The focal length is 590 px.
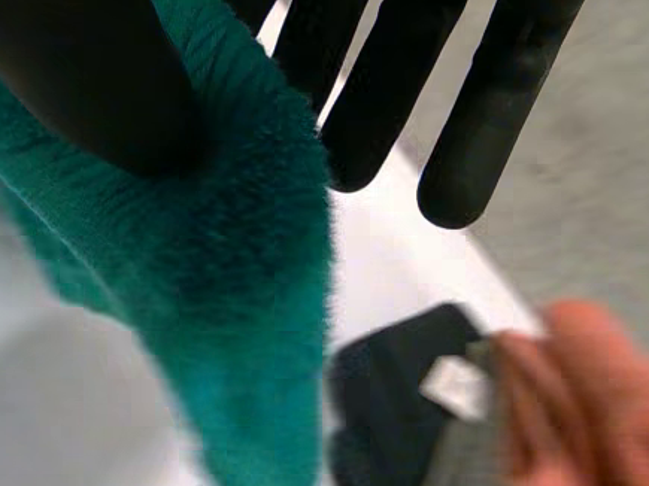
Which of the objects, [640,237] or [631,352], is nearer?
[631,352]

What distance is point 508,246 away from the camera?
0.690m

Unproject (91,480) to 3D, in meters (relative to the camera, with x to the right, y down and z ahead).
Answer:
(-0.099, 0.101, 0.247)

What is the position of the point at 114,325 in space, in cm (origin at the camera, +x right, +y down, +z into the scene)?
(-10.4, 4.1, 28.4)

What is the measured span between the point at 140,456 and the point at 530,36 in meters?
0.238

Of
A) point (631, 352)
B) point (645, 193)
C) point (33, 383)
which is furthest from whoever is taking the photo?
point (645, 193)

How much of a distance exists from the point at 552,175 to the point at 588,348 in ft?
1.195

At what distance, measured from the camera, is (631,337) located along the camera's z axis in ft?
2.204

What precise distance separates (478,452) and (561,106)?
419mm

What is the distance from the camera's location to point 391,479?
0.324m

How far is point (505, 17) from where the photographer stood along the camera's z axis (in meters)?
0.120

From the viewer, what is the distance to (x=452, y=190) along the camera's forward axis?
124 millimetres

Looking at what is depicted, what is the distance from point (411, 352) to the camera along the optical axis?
0.370 m

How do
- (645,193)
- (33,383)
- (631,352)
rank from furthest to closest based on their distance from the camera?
(645,193) → (631,352) → (33,383)

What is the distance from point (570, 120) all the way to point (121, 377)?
20.51 inches

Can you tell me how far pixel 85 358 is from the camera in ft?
0.876

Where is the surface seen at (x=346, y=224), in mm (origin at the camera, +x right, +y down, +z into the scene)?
(18, -16, 506)

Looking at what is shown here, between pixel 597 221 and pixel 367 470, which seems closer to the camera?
pixel 367 470

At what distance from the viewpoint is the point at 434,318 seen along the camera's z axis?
0.431m

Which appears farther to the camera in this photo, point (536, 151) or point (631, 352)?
point (536, 151)

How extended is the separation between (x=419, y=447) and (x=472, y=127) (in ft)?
0.834

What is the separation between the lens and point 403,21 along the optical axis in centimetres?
12.8

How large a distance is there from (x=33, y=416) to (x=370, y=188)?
403 mm
